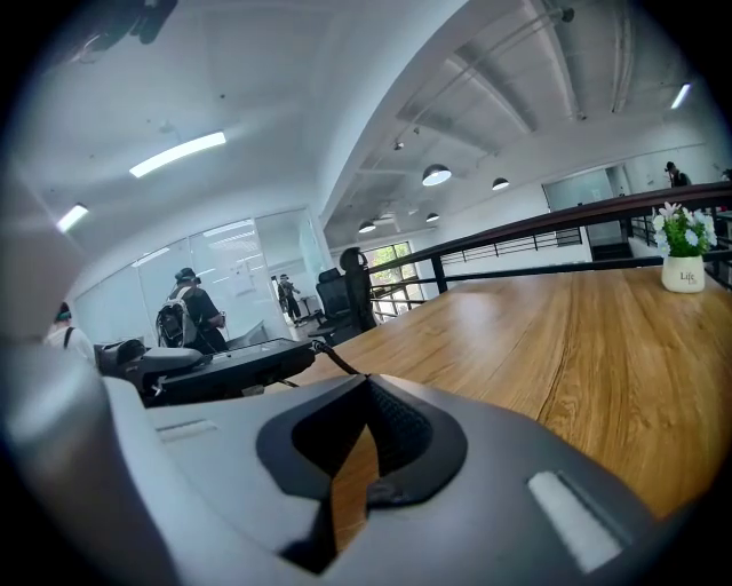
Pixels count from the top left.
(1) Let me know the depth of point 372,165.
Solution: Roughly 3705 mm
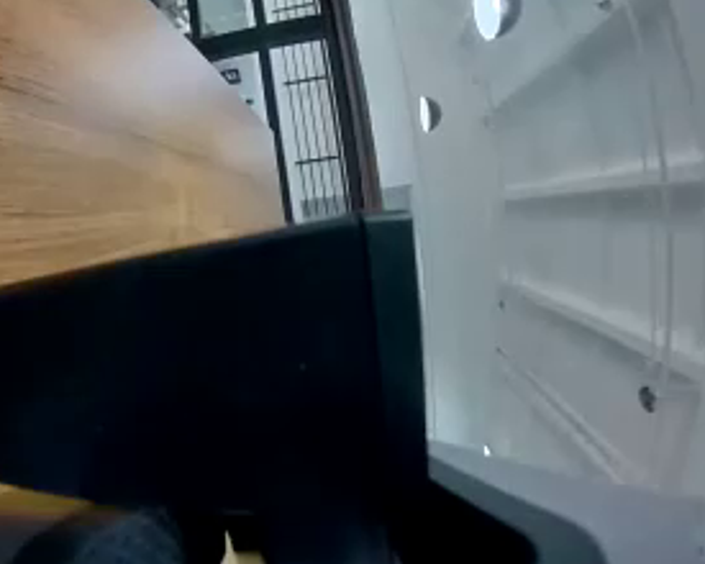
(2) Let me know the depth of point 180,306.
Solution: Roughly 65 mm
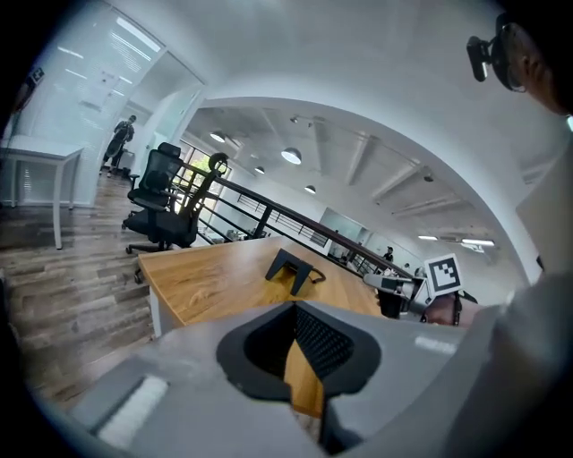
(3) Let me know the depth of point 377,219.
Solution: Roughly 5718 mm
